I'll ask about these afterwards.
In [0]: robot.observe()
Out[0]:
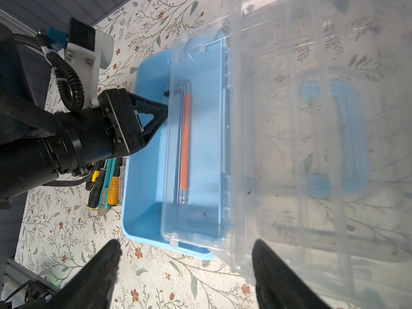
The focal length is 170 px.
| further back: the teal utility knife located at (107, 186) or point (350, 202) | The teal utility knife located at (107, 186) |
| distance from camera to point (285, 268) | 7.5 centimeters |
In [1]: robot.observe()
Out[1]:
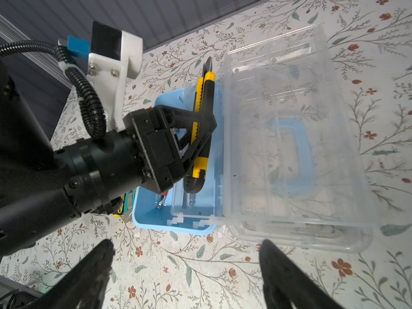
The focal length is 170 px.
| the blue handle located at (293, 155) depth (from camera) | 31.6 centimeters |
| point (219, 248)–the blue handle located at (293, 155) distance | 19.5 centimeters |
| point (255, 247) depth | 28.6 centimeters |
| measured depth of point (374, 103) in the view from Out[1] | 30.6 centimeters |
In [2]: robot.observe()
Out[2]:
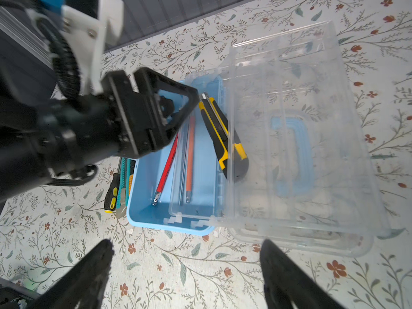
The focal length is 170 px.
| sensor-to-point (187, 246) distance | 30.8 centimeters |
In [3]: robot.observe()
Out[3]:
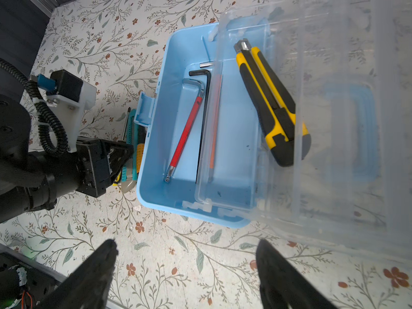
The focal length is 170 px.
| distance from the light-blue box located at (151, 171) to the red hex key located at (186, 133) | 8.8 centimeters |
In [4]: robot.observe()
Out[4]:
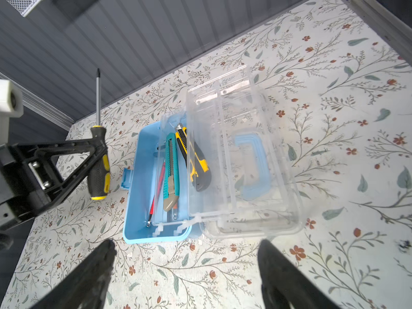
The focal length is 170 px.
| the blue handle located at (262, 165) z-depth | 36.1 centimeters |
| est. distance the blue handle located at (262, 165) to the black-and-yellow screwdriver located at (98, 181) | 29.1 centimeters |
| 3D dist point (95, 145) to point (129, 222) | 21.2 centimeters |
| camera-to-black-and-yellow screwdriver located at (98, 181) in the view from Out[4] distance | 19.7 centimeters |
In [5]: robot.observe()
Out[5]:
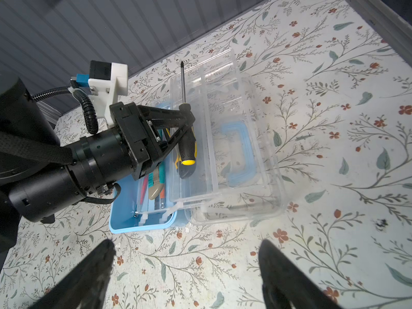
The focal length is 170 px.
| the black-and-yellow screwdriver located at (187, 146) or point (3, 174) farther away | The black-and-yellow screwdriver located at (187, 146) |
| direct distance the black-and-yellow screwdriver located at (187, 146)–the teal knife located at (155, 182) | 9.8 centimeters |
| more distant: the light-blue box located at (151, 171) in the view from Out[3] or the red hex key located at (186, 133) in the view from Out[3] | The red hex key |
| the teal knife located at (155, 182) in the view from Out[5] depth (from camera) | 29.9 centimeters |
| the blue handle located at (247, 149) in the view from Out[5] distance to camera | 36.0 centimeters |
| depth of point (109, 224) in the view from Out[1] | 39.2 centimeters |
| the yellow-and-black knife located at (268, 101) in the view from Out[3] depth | 19.7 centimeters |
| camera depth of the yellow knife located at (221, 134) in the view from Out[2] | 26.1 centimeters |
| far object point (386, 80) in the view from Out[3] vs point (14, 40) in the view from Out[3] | Point (14, 40) in the view from Out[3] |
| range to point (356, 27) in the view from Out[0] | 23.2 centimeters |
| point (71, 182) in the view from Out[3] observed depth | 19.9 centimeters |
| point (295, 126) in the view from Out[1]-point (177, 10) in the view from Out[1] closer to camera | Point (295, 126) in the view from Out[1] |
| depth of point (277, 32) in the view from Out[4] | 50.4 centimeters |
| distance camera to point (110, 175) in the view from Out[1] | 13.2 centimeters |
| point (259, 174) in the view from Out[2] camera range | 31.7 centimeters |
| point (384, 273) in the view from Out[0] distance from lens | 18.9 centimeters |
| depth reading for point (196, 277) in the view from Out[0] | 25.8 centimeters |
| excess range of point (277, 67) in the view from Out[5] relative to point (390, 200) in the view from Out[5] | 15.2 centimeters |
